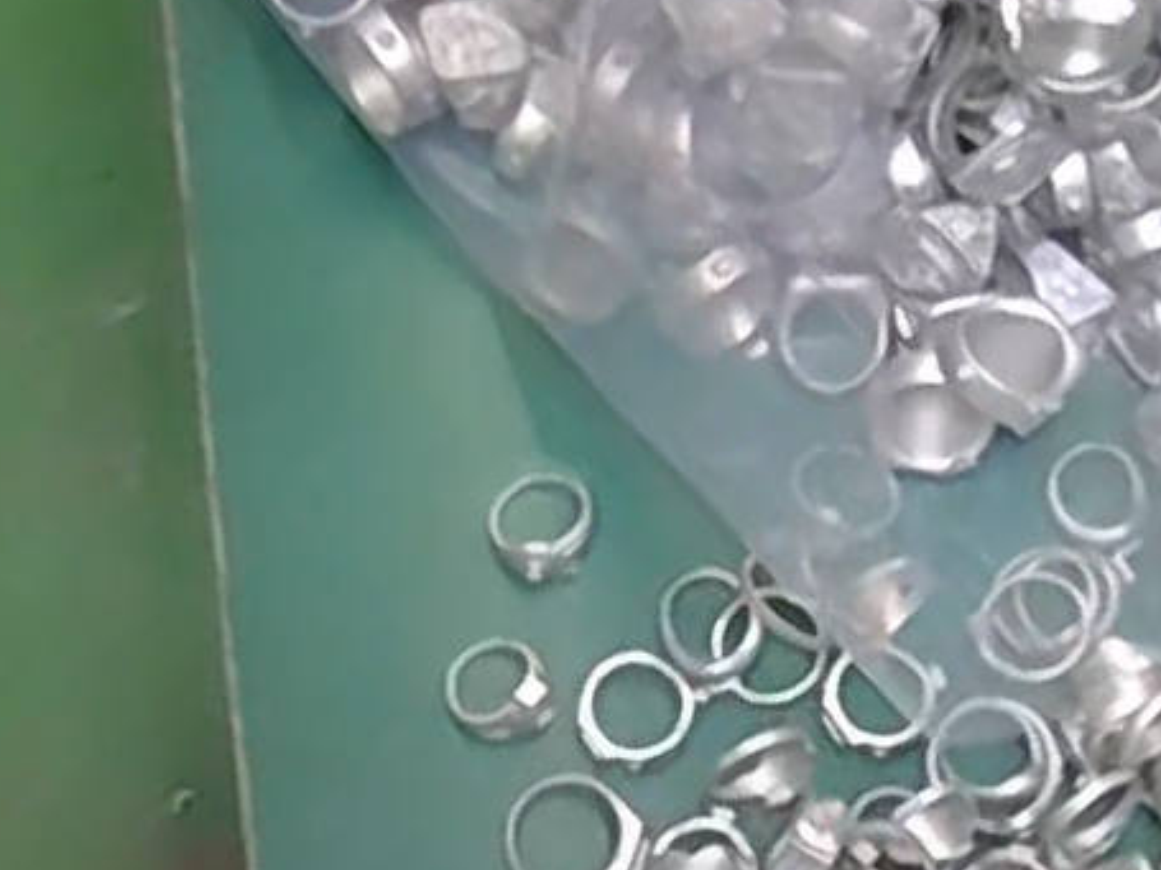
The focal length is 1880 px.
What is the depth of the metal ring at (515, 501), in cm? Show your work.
Edges: (540, 471), (540, 585)
True span ≈ 2.3 cm
Span in pixels = 585 − 471 = 114 px
Distance from the camera = focal length × true span / span in pixels = 1880 × 2.3 / 114 = 37.9 cm
